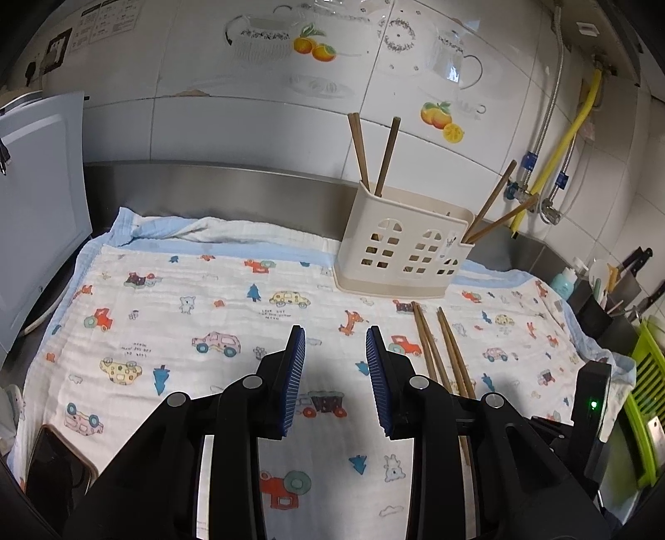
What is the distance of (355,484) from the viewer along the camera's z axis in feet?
0.51

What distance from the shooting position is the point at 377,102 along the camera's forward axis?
0.34 metres

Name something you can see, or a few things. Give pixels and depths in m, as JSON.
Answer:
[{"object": "cream holder", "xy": [401, 249], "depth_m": 0.322}, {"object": "printed cloth", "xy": [166, 332], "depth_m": 0.221}]

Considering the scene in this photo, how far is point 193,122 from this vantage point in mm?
301

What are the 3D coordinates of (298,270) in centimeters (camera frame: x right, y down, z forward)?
(-5.3, 0.3, 36.7)

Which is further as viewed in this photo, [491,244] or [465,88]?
[491,244]

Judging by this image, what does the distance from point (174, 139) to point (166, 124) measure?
0.03 m

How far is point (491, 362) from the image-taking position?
30.3cm

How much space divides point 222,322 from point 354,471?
0.659ft

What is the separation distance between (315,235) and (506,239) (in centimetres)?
46.4

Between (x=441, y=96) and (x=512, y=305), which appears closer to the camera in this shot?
(x=441, y=96)

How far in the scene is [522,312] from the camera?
43.3 centimetres

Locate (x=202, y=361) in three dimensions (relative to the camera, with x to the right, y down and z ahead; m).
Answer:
(-0.128, 0.089, 0.211)

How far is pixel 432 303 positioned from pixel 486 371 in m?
0.14

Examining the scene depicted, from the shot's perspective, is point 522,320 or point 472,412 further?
point 522,320

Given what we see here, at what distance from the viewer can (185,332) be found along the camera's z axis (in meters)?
0.23

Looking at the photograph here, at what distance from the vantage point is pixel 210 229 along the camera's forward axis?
35.5cm

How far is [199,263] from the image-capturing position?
12.59 inches
